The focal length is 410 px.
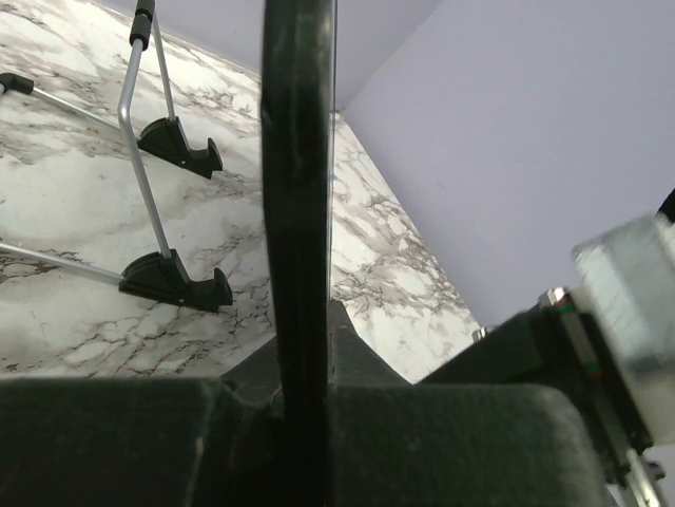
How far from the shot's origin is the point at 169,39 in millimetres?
502

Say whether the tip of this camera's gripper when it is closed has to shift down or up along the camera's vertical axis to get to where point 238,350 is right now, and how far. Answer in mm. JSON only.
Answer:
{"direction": "down", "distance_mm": 48}

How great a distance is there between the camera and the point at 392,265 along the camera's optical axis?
570 millimetres

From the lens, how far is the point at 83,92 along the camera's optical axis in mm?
343

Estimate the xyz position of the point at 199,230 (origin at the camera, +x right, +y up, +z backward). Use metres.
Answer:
(-0.118, 0.023, -0.345)

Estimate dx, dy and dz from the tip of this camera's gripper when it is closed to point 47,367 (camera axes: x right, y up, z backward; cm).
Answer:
(-14.3, -3.7, -6.0)

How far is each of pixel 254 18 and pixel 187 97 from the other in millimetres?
199

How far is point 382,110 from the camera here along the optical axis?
0.79m

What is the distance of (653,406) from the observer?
135mm

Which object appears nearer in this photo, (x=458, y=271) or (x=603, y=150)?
(x=603, y=150)

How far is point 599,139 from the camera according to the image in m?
0.59

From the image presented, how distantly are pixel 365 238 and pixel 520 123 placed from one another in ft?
1.07

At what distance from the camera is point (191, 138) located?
41.3 cm

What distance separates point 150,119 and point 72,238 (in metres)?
0.17

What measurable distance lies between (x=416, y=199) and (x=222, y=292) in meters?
0.53

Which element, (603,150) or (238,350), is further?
(603,150)

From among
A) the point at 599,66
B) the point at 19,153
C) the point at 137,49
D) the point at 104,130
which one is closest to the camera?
the point at 137,49

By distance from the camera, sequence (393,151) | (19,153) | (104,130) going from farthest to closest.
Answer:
1. (393,151)
2. (104,130)
3. (19,153)

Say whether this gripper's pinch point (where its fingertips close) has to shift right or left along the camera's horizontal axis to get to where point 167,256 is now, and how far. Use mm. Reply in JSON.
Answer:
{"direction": "left", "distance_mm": 102}

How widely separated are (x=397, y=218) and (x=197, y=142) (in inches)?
14.41

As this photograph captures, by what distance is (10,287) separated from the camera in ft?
0.71

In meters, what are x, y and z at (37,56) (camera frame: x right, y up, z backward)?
(-0.245, 0.163, -0.331)

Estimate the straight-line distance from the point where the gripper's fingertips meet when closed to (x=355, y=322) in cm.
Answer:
28.3

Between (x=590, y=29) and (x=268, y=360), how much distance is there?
724 millimetres

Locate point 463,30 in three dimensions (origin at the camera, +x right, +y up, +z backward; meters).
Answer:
(0.209, 0.388, -0.696)

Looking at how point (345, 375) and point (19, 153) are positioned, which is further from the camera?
point (19, 153)

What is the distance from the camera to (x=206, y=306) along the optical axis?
29.4 cm
